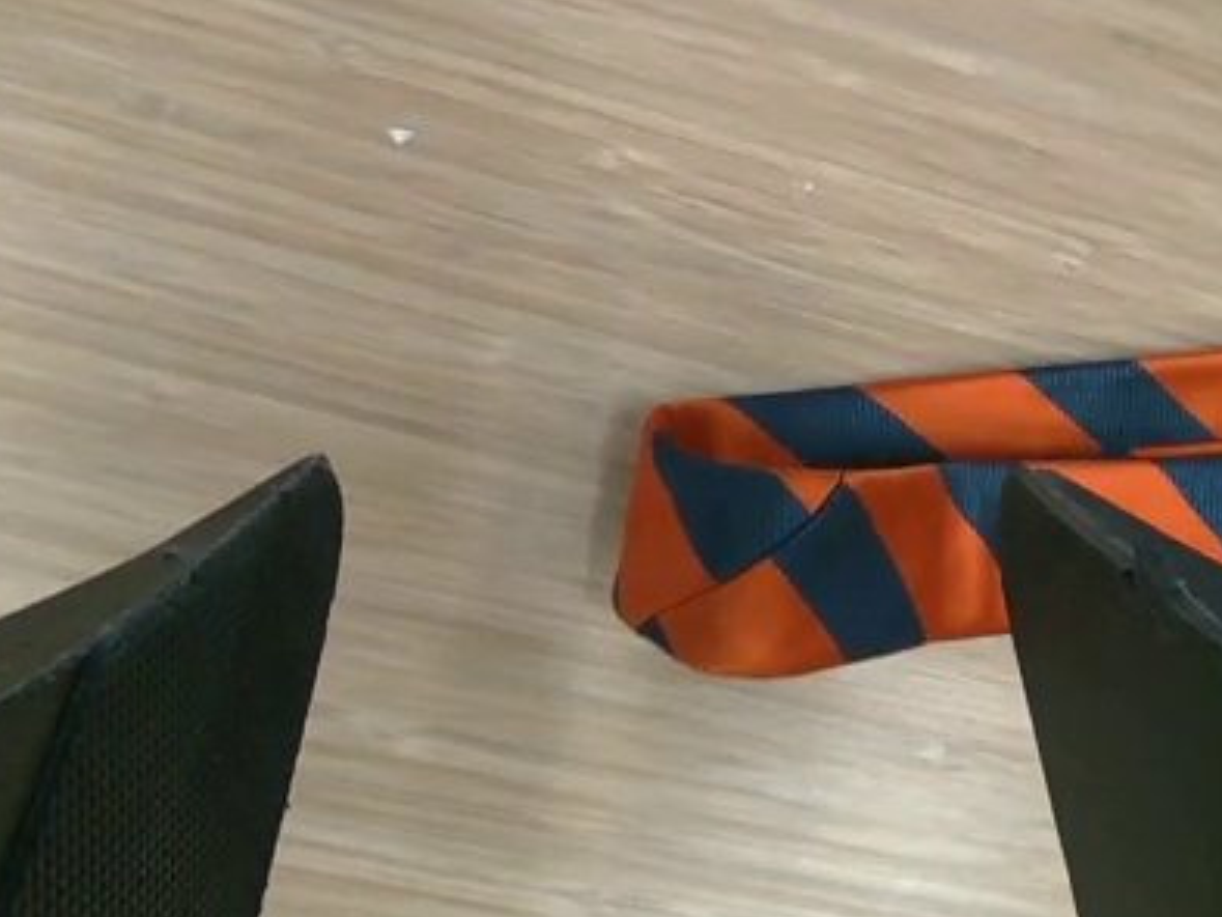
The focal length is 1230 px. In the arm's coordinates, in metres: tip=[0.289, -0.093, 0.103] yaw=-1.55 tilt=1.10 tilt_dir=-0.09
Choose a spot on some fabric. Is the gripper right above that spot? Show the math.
Fabric: pixel (810, 529)
Where the gripper would land: (582, 530)
Gap right in the image ≈ 0.036 m
Gap up in the image ≈ -0.001 m
Image right, in the arm's axes = (cos(yaw), sin(yaw)) = (cos(-1.55), sin(-1.55)) = (0.021, -1.000)
Image up, in the arm's axes = (-sin(yaw), cos(yaw)) = (1.000, 0.021)
Move = gap right × image right + gap up × image up = 0.036 × (0.021, -1.000) + (-0.001) × (1.000, 0.021) = (0.000, -0.036) m
Target = tip + move = (0.289, -0.093) + (0.000, -0.036) = (0.289, -0.129) m
Length of the move = √(0.000² + (-0.036)²) = 0.036 m
Lined up (within 0.02 m)? 0.036 ≥ 0.02, so no
